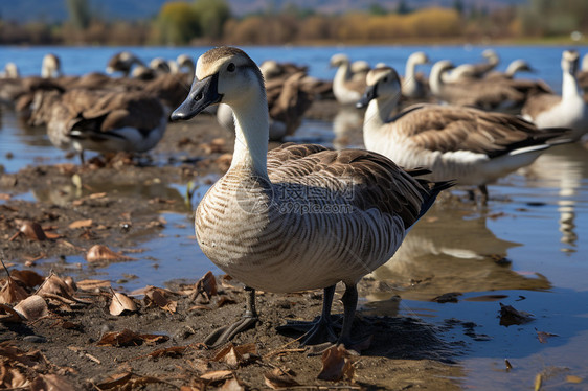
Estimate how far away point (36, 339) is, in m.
4.332
